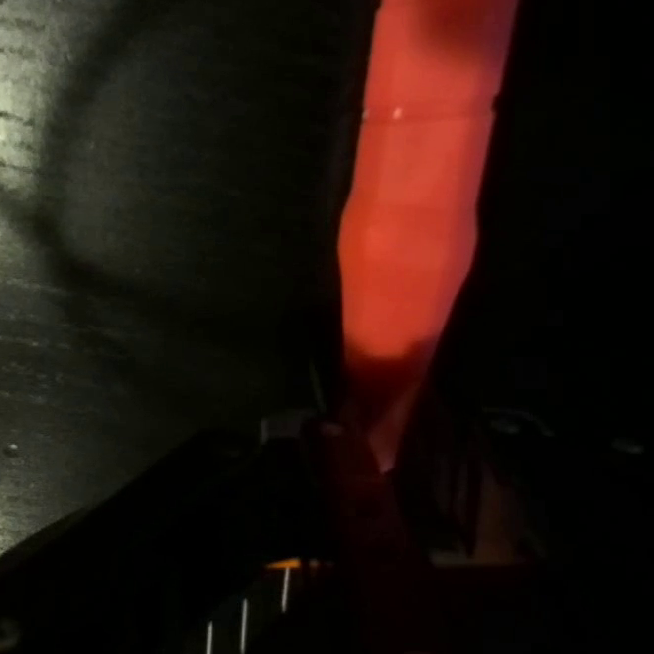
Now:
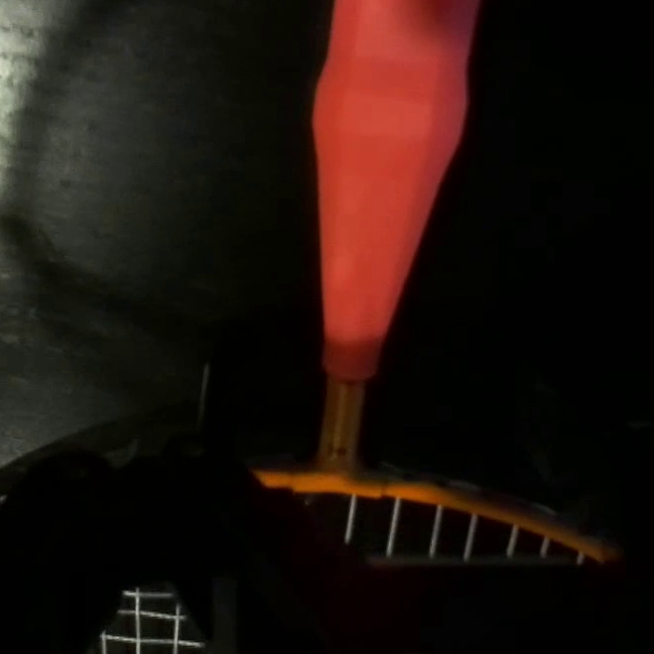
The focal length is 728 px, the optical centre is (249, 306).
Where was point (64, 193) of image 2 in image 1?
[94, 211]
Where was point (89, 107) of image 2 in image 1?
[116, 128]
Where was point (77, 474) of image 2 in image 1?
on the gripper
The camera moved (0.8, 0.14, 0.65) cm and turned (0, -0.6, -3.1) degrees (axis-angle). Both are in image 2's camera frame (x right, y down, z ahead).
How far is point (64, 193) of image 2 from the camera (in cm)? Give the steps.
In image 1: (94, 211)
Lens distortion: small
Corrected for the turn = (94, 211) rotated by (0, 0.6, 3.1) degrees = (107, 203)
Parallax in x = 107 - 64 = 43 px
Pixels from centre = 107 - 249 = -142 px
Depth = (focal length * move right - pixels from centre * move ahead) / parallax = (728 * 0.8 - (-142) * 0.65) / 43 = (582.4 - (-92.3)) / 43 = 674.7 / 43 = 15.7 cm
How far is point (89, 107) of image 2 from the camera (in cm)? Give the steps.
In image 1: (116, 128)
Lens distortion: small
Corrected for the turn = (116, 128) rotated by (0, 0.6, 3.1) degrees = (134, 122)
Parallax in x = 134 - 89 = 45 px
Pixels from centre = 134 - 249 = -115 px
Depth = (focal length * move right - pixels from centre * move ahead) / parallax = (728 * 0.8 - (-115) * 0.65) / 45 = (582.4 - (-74.75)) / 45 = 657.15 / 45 = 14.6 cm
